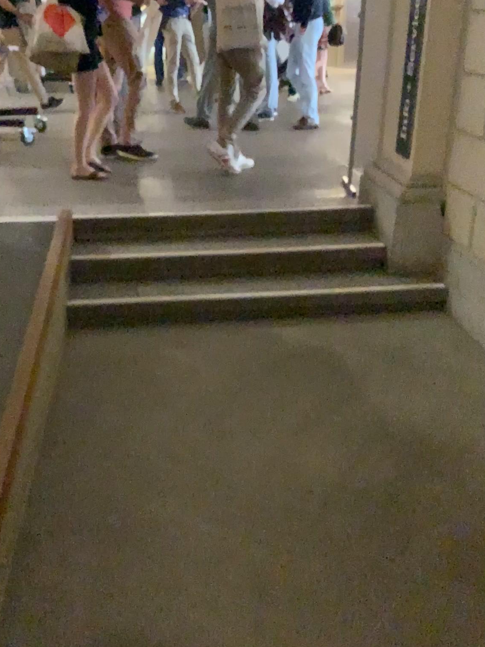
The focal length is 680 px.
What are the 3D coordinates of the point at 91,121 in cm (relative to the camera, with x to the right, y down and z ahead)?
(-102, -137, 464)

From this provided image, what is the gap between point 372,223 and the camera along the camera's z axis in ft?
13.5

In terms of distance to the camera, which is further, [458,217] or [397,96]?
[397,96]

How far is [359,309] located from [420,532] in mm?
1764

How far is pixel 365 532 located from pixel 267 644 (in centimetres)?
54

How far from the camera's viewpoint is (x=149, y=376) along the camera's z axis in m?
3.07

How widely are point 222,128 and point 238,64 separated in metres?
0.44

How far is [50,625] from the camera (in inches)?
71.5

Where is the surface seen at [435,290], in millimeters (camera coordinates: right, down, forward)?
(1071, -182, 3825)

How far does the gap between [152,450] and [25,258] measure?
4.80ft

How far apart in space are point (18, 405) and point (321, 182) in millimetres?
3055

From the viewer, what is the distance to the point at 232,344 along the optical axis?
3389 mm

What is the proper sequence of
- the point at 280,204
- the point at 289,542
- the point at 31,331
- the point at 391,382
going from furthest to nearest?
the point at 280,204 > the point at 391,382 > the point at 31,331 > the point at 289,542

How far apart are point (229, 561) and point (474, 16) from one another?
9.07 ft

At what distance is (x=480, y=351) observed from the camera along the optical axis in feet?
10.9

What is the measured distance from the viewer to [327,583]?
6.47 ft

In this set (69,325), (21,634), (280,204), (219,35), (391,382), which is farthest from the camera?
(219,35)

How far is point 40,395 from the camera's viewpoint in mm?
2668

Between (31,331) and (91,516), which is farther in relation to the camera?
(31,331)

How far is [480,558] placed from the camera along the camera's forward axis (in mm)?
2073

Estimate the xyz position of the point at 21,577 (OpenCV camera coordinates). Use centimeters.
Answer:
(-65, 74, 197)

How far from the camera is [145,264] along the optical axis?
12.6ft

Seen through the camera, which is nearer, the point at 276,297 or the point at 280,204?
the point at 276,297
